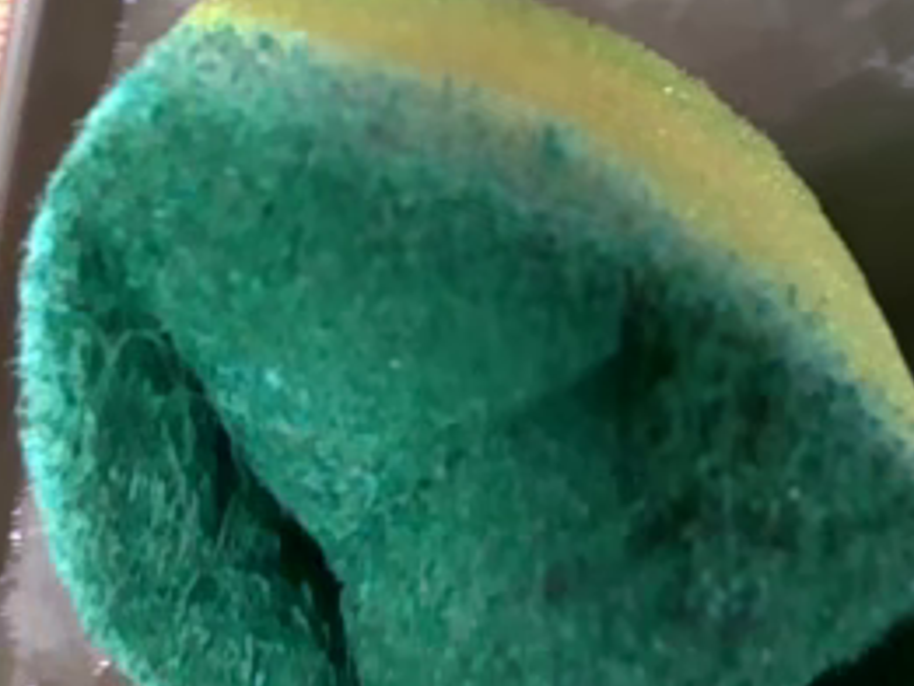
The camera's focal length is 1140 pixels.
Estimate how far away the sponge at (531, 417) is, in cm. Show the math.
Physical size ~ 5.6 cm
Edge pixels: (28, 464), (907, 383)
Size in pixels = sqrt((907 - 28)**2 + (464 - 383)**2) = 883 px
Distance from the camera = focal length * physical size / size in pixels = 1140 * 5.6 / 883 = 7.2 cm
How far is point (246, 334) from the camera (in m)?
0.069
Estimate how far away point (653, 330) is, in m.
0.065
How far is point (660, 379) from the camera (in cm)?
6.6
